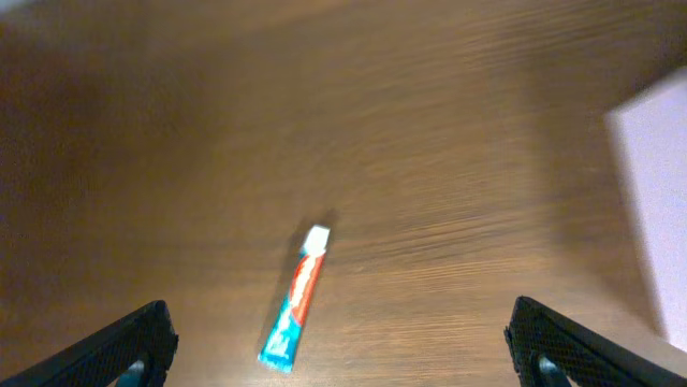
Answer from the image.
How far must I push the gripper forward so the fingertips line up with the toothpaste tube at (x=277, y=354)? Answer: 16 cm
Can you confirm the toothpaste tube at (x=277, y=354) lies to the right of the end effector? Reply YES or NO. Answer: NO
